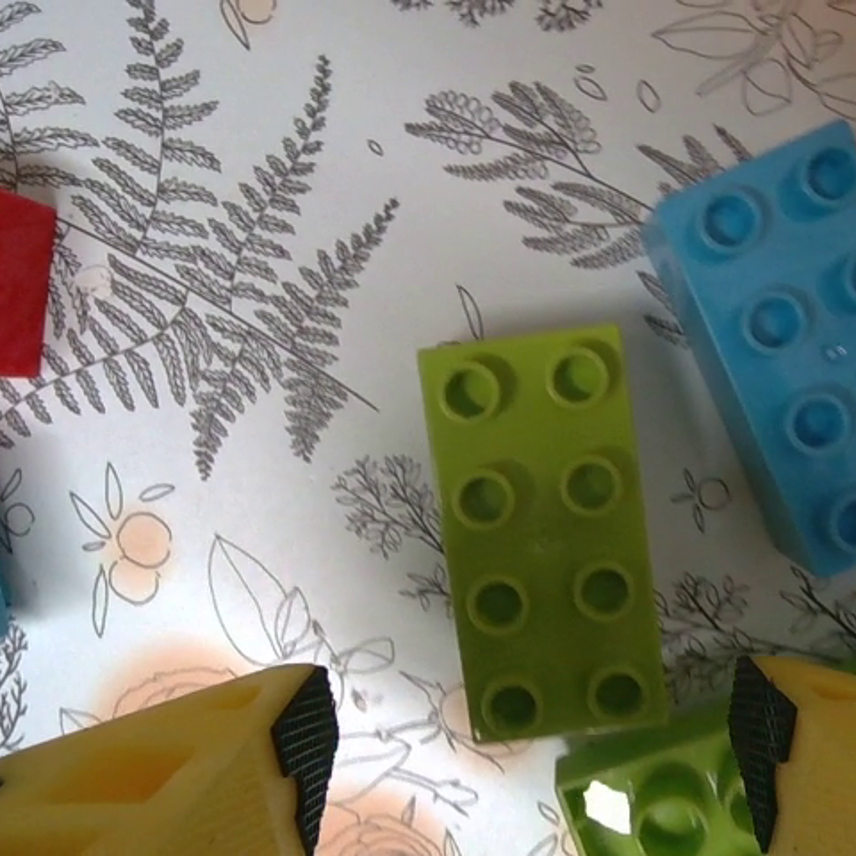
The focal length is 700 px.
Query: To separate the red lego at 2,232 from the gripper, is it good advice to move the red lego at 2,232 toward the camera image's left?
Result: yes
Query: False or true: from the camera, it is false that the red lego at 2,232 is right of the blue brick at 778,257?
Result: true
